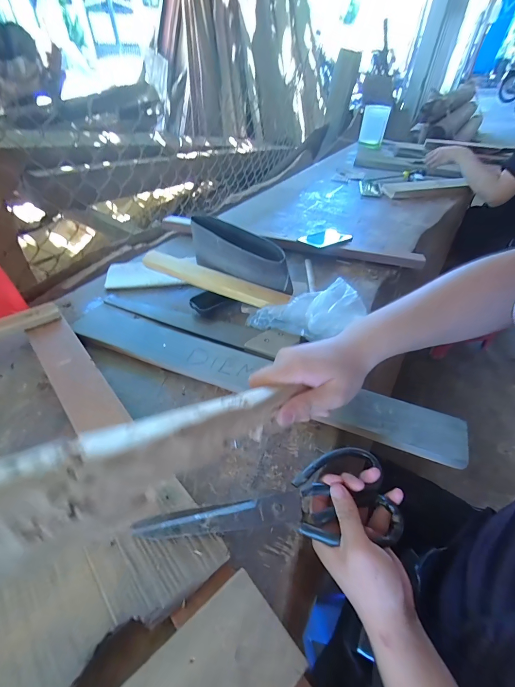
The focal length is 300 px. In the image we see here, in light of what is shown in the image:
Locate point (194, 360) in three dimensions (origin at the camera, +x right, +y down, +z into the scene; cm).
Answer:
(-10.7, 3.4, 49.2)

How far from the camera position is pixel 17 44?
6.215 feet

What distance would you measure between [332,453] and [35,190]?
189.4cm

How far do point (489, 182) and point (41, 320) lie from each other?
4.560 feet

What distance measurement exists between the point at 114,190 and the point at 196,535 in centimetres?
194.4

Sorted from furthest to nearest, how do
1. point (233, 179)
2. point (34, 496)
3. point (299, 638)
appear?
point (233, 179)
point (299, 638)
point (34, 496)

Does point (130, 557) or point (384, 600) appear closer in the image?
point (384, 600)

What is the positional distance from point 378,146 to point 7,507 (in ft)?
6.67

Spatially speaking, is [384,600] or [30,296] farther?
[30,296]

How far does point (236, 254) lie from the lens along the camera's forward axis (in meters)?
0.60

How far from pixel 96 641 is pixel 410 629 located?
0.26 metres

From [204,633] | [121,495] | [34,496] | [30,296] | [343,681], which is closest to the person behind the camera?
[34,496]

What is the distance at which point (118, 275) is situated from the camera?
70.1cm

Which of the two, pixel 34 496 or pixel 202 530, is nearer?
pixel 34 496

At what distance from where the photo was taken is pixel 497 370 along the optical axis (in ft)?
4.59

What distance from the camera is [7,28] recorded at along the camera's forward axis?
1.84 metres

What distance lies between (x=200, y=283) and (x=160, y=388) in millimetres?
247

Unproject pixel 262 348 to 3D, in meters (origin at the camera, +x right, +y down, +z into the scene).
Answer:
(0.006, 0.015, 0.511)

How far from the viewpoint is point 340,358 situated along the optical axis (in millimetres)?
292

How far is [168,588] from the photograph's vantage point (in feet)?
0.79

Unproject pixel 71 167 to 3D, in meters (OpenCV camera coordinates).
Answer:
(-0.890, -0.812, 1.515)

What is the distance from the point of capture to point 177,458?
0.20m

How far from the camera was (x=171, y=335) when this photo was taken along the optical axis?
538 mm
